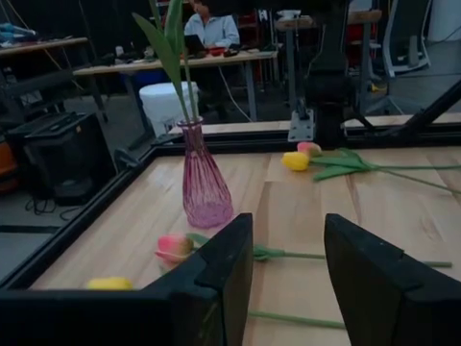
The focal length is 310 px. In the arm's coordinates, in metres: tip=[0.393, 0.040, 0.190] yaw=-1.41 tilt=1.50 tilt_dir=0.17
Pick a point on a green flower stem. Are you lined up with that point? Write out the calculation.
Green flower stem: at (255, 313)
Where the gripper would land if it went straight down: below the picture
Offset right in the picture ≈ -0.036 m
Offset up in the picture ≈ 0.128 m
Picture right, in the arm's axes = (cos(yaw), sin(yaw)) = (cos(-1.41), sin(-1.41)) = (0.160, -0.987)
Picture up, in the arm's axes = (-sin(yaw), cos(yaw)) = (0.987, 0.160)
Move = offset right × picture right + offset up × picture up = -0.036 × (0.160, -0.987) + 0.128 × (0.987, 0.160) = (0.121, 0.056) m
Target = tip + move = (0.393, 0.040) + (0.121, 0.056) = (0.514, 0.096) m
Length of the move = √(0.121² + 0.056²) = 0.133 m
Lined up (within 0.02 m)? 0.133 ≥ 0.02, so no
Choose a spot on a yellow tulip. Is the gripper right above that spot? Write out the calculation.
Yellow tulip: at (296, 160)
Where the gripper would land if it went straight down: below the picture
Offset right in the picture ≈ 0.029 m
Offset up in the picture ≈ 0.411 m
Picture right, in the arm's axes = (cos(yaw), sin(yaw)) = (cos(-1.41), sin(-1.41)) = (0.160, -0.987)
Picture up, in the arm's axes = (-sin(yaw), cos(yaw)) = (0.987, 0.160)
Move = offset right × picture right + offset up × picture up = 0.029 × (0.160, -0.987) + 0.411 × (0.987, 0.160) = (0.410, 0.037) m
Target = tip + move = (0.393, 0.040) + (0.410, 0.037) = (0.803, 0.077) m
Length of the move = √(0.410² + 0.037²) = 0.412 m
Lined up (within 0.02 m)? 0.412 ≥ 0.02, so no
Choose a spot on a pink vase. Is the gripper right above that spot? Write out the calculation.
Pink vase: at (206, 196)
Where the gripper would land if it went straight down: below the picture
Offset right in the picture ≈ -0.102 m
Offset up in the picture ≈ 0.279 m
Picture right, in the arm's axes = (cos(yaw), sin(yaw)) = (cos(-1.41), sin(-1.41)) = (0.160, -0.987)
Picture up, in the arm's axes = (-sin(yaw), cos(yaw)) = (0.987, 0.160)
Move = offset right × picture right + offset up × picture up = -0.102 × (0.160, -0.987) + 0.279 × (0.987, 0.160) = (0.259, 0.145) m
Target = tip + move = (0.393, 0.040) + (0.259, 0.145) = (0.652, 0.185) m
Length of the move = √(0.259² + 0.145²) = 0.297 m
Lined up (within 0.02 m)? 0.297 ≥ 0.02, so no
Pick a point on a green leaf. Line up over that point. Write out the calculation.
Green leaf: at (334, 171)
Where the gripper would land if it went straight down: below the picture
Offset right in the picture ≈ 0.091 m
Offset up in the picture ≈ 0.391 m
Picture right, in the arm's axes = (cos(yaw), sin(yaw)) = (cos(-1.41), sin(-1.41)) = (0.160, -0.987)
Picture up, in the arm's axes = (-sin(yaw), cos(yaw)) = (0.987, 0.160)
Move = offset right × picture right + offset up × picture up = 0.091 × (0.160, -0.987) + 0.391 × (0.987, 0.160) = (0.400, -0.027) m
Target = tip + move = (0.393, 0.040) + (0.400, -0.027) = (0.793, 0.013) m
Length of the move = √(0.400² + (-0.027)²) = 0.401 m
Already lined up (within 0.02 m)? 0.401 ≥ 0.02, so no
